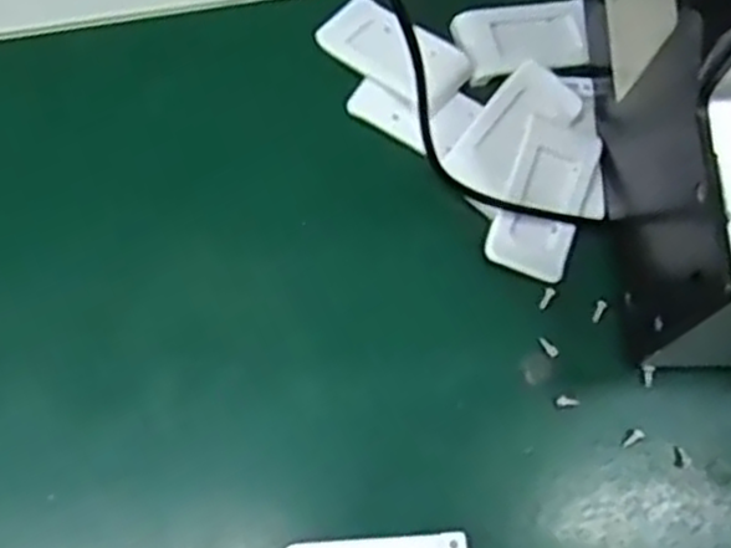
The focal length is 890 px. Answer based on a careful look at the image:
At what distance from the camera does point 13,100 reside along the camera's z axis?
32.5 cm

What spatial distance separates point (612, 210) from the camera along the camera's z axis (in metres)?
0.311

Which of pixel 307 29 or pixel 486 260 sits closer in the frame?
pixel 486 260

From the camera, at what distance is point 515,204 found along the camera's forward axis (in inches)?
11.92

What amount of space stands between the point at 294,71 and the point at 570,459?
6.65 inches

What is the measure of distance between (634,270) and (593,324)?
0.023 meters

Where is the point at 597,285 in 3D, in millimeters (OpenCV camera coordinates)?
(78, 4, 303)

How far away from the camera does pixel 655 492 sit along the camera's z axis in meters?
0.289

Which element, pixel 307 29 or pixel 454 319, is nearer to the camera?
pixel 454 319

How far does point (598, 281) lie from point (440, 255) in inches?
2.10

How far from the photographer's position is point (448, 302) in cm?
30.4

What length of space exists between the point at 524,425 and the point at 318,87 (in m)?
0.141

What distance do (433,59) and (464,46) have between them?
1.5cm

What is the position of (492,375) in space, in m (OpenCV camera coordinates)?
(0.042, 0.034, 0.299)

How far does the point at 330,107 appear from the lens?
1.065 feet

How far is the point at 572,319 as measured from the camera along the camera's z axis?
0.302 metres

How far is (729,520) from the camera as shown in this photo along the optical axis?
28.5cm

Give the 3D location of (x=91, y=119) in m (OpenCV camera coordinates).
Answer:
(-0.104, -0.059, 0.332)

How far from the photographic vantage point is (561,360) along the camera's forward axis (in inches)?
11.73

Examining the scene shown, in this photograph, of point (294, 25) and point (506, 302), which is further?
point (294, 25)

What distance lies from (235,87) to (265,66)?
14mm
